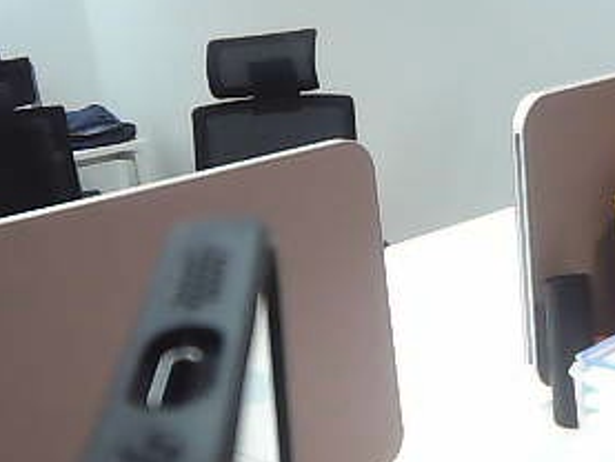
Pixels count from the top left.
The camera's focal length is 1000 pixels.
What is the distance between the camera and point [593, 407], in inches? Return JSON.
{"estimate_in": 36.8}
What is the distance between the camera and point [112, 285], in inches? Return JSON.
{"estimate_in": 30.3}
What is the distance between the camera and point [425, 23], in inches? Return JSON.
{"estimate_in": 130.9}
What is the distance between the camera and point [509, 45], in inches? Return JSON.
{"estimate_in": 119.6}
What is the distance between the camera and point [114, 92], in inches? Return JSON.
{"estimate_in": 202.0}
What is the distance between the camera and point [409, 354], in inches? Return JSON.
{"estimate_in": 53.2}
